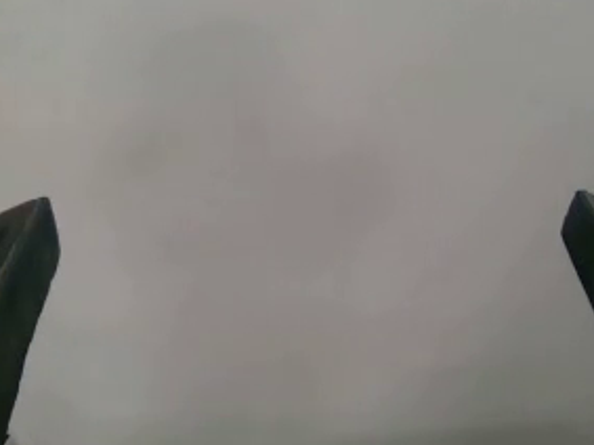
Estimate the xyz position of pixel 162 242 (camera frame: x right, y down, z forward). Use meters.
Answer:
(-0.060, 0.009, 0.304)

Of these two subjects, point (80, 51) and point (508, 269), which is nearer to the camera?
point (80, 51)

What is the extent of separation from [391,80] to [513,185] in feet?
0.271

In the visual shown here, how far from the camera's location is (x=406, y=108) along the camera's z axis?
272 mm

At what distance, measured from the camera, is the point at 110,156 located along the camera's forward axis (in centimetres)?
27.0

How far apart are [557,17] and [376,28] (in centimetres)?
6.6

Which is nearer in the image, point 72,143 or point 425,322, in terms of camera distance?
point 72,143

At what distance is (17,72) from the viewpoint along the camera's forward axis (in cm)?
24.1

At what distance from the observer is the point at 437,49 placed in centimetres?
25.6

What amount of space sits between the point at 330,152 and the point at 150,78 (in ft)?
0.256

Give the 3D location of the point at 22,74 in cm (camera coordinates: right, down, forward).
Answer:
(-9.8, -5.3, 24.2)

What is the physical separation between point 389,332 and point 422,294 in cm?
3.1

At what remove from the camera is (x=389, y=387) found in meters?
0.401

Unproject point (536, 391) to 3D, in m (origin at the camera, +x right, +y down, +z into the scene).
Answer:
(0.146, 0.103, 0.421)

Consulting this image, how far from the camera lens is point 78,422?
15.35 inches

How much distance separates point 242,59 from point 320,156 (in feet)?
0.179

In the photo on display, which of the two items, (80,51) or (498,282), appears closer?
(80,51)

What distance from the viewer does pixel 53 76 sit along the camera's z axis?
0.801 ft

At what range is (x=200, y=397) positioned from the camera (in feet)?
1.267

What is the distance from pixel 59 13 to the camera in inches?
9.02

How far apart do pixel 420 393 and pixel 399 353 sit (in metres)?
0.044
